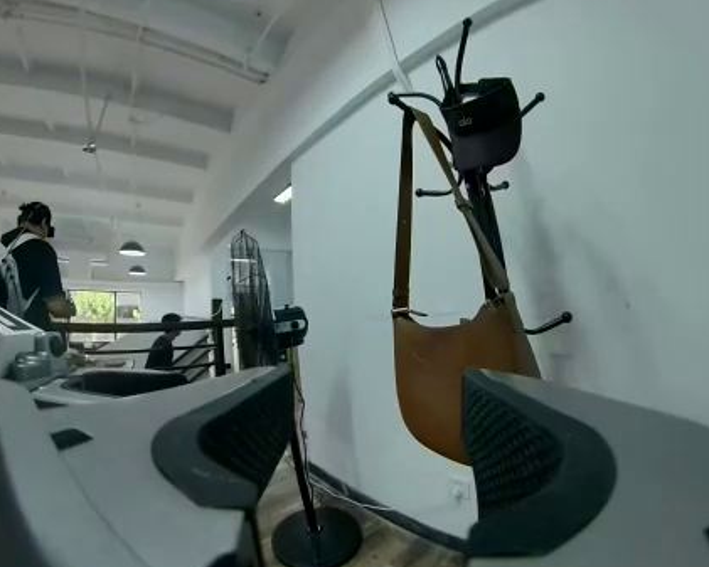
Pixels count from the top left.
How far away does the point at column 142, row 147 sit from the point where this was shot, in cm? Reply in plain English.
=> In this image, the depth of the point at column 142, row 147 is roughly 286.0 centimeters.
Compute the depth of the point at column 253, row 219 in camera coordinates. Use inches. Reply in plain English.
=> The point at column 253, row 219 sits 113.7 inches from the camera.
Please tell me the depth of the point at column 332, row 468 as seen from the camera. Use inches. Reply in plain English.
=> Seen from the camera, the point at column 332, row 468 lies at a depth of 54.4 inches.
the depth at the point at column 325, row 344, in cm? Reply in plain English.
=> The depth of the point at column 325, row 344 is 139.5 centimeters.
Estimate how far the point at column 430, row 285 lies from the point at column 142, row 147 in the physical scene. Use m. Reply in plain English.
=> Straight-line distance, the point at column 142, row 147 to the point at column 430, row 285: 4.462 meters.
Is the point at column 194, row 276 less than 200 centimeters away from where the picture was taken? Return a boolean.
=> False
